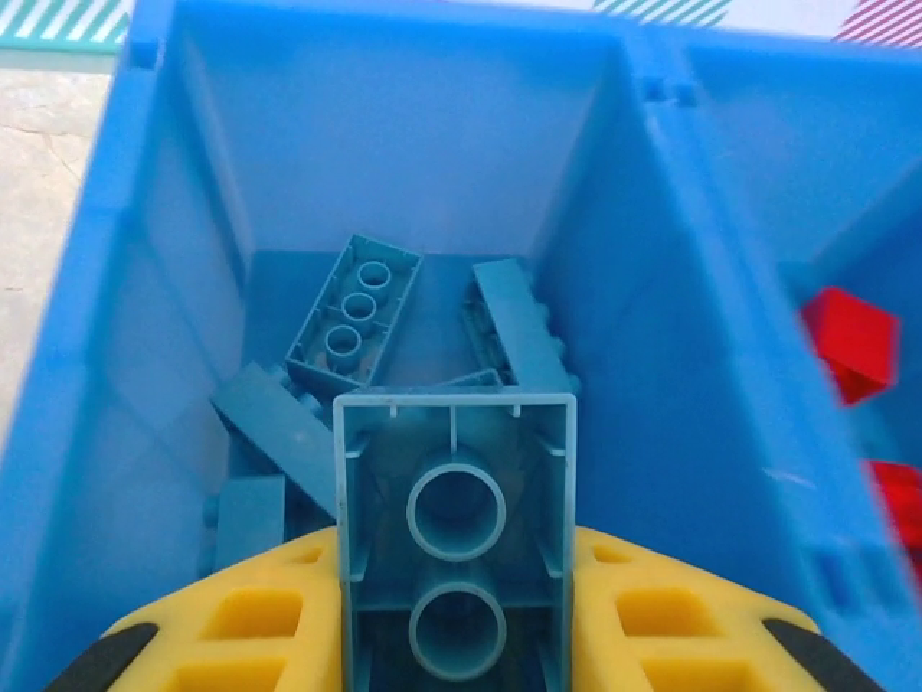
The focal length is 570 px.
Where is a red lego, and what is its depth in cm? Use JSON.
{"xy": [856, 335], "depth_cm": 23.3}
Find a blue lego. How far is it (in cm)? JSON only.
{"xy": [455, 479], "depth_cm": 7.9}
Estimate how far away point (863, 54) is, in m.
0.19
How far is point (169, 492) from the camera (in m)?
0.14
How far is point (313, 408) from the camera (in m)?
0.19
